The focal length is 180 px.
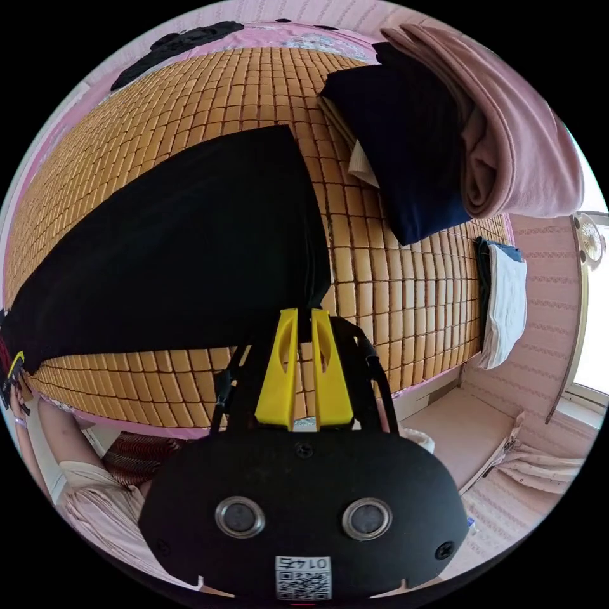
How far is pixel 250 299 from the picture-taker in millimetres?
166

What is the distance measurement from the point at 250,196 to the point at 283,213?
3.9 cm

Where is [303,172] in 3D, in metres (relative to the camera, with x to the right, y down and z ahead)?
(-0.002, -0.153, 0.162)

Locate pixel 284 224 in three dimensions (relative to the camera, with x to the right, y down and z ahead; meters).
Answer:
(-0.021, -0.086, 0.164)

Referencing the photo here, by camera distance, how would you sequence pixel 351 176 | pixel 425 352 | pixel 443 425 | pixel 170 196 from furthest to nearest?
pixel 443 425 > pixel 425 352 > pixel 351 176 > pixel 170 196

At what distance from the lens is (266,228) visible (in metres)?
0.16

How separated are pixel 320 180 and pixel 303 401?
0.862 feet

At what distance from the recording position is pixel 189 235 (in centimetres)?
14.5

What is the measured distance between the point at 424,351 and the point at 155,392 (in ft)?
1.23

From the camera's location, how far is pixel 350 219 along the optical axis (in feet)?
0.62

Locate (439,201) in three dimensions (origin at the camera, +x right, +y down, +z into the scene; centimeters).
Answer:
(14.1, -11.4, 13.3)

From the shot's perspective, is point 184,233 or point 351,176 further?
point 351,176

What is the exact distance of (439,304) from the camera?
0.766 ft

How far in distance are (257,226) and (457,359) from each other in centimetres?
39.3

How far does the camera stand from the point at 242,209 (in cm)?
15.4

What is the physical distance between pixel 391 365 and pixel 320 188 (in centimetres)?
24.2

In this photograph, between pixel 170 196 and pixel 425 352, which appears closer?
pixel 170 196

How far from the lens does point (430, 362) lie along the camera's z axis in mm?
239

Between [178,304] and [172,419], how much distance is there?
0.15 metres

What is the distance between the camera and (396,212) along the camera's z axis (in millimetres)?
154

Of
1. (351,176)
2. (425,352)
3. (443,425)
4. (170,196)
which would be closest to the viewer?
(170,196)

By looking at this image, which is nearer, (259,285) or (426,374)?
(259,285)

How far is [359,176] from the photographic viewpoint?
0.560 feet
